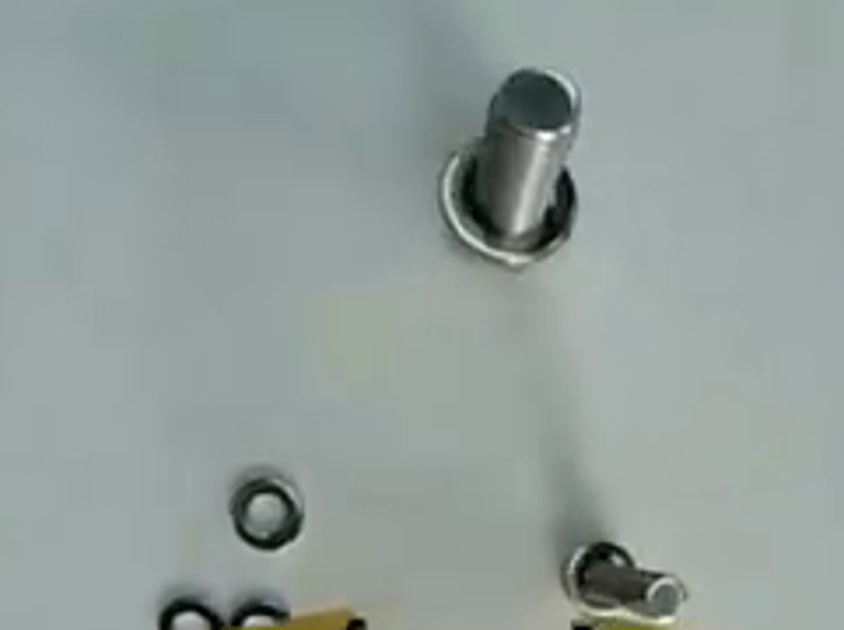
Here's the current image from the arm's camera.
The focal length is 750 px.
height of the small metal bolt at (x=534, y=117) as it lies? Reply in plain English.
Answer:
Its top is 68 mm up.
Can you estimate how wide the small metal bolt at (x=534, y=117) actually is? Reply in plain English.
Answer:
19 mm
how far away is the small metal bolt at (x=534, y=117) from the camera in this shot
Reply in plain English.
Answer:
Depth: 150 mm.
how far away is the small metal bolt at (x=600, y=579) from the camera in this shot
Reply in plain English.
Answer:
Close to 171 mm.
